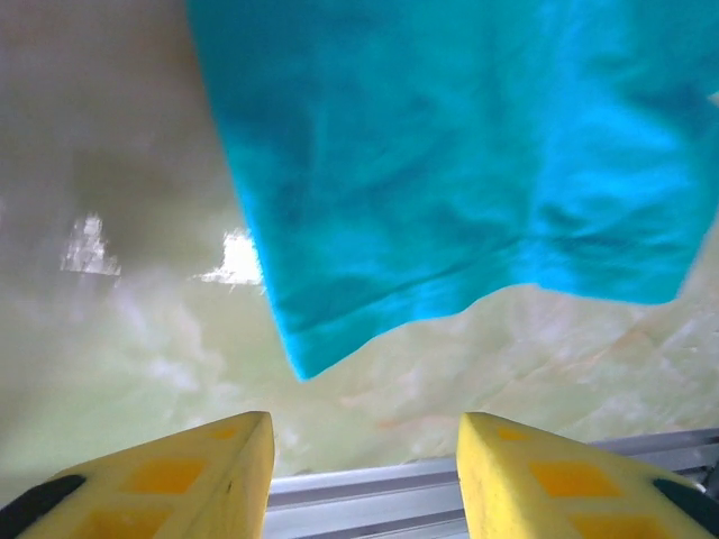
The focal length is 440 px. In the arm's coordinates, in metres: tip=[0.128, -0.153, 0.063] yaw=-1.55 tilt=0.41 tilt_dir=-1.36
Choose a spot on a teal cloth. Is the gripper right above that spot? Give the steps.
Teal cloth: pixel (433, 154)
Spot straight below the gripper: (303, 302)
Offset right in the image ~ 0.042 m
Offset up in the image ~ 0.042 m
Image right, in the arm's axes = (cos(yaw), sin(yaw)) = (cos(-1.55), sin(-1.55)) = (0.021, -1.000)
Image up, in the arm's axes = (-sin(yaw), cos(yaw)) = (1.000, 0.021)
Move = offset right * image right + offset up * image up = 0.042 * (0.021, -1.000) + 0.042 * (1.000, 0.021) = (0.043, -0.041) m
Goal = tip + move = (0.128, -0.153) + (0.043, -0.041) = (0.171, -0.194) m
Distance to move = sqrt(0.043**2 + (-0.041)**2) = 0.059 m
Lined up (within 0.02 m)? 0.059 >= 0.02, so no
